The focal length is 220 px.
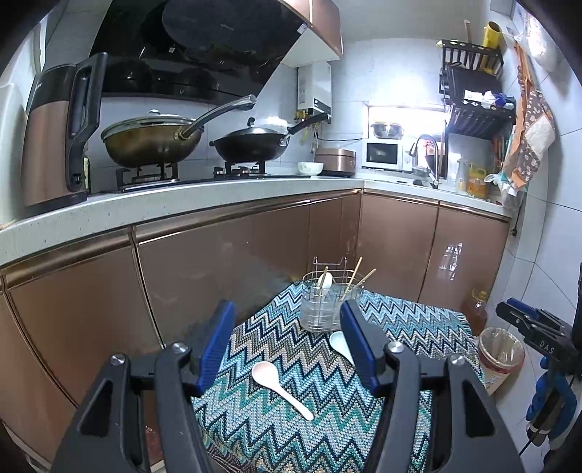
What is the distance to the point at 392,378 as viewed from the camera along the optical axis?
0.214ft

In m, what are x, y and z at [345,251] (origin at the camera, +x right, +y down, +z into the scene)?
(0.300, 0.033, 1.140)

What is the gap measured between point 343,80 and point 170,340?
2.125 meters

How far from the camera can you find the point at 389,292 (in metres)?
1.259

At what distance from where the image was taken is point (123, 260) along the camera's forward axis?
0.286 metres

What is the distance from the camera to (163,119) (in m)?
0.415

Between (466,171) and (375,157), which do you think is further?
(375,157)

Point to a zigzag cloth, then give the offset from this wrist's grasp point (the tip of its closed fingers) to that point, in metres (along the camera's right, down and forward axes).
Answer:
(291, 429), offset (0.006, 0.259, 0.135)

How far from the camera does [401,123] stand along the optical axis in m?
1.419

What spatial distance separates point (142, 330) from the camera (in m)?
0.327

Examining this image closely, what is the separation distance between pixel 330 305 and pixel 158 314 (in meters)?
0.364

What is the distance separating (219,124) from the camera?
38.65 inches

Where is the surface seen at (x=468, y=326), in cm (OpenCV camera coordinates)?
(52.8, 23.9, 46.2)

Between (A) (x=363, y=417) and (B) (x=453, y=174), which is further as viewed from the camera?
(B) (x=453, y=174)

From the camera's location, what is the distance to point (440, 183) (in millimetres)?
1350

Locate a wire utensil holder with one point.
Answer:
(329, 306)

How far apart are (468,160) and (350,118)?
3.375 ft

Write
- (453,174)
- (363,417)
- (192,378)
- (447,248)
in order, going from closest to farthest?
(192,378) → (363,417) → (447,248) → (453,174)

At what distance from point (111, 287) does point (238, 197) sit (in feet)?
1.015
